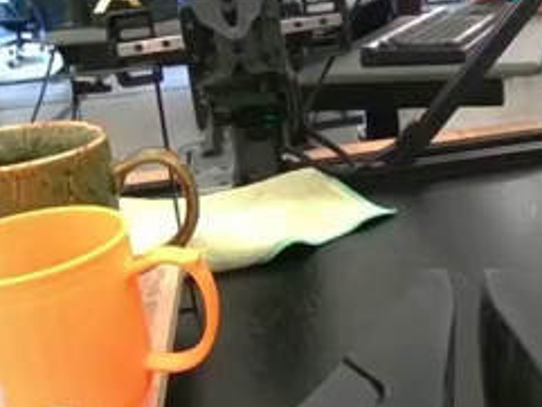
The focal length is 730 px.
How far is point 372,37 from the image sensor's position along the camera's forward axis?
1.100 meters

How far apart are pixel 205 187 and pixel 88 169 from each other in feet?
1.201

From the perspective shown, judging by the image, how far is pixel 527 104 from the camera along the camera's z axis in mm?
896

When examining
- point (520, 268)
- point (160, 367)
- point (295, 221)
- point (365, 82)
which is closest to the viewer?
point (160, 367)

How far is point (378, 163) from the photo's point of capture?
2.364ft

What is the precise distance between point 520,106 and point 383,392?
2.956 feet

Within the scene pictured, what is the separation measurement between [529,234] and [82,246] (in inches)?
13.61

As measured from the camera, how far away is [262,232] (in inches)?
23.69

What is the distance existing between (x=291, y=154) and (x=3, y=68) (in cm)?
458.0

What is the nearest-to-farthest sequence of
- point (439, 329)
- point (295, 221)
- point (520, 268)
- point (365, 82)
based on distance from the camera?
point (439, 329)
point (520, 268)
point (295, 221)
point (365, 82)

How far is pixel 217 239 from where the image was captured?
0.599 m

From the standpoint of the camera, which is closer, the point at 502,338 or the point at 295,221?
the point at 502,338

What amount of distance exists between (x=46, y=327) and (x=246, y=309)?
0.753 ft

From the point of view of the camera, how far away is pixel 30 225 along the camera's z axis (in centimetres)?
36.4

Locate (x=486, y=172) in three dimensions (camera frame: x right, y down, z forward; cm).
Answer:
(21.1, -3.0, 68.8)

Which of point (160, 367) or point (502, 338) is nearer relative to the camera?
point (502, 338)

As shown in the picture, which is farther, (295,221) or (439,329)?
(295,221)

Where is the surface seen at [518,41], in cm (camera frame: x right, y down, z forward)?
(30.8, -20.2, 86.7)

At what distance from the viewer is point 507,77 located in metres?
0.866

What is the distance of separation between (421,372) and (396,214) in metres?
0.569

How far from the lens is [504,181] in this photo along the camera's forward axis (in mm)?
663

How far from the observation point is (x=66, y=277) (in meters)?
0.306

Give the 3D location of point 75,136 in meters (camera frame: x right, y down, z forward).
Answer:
(-0.106, -0.038, 0.431)
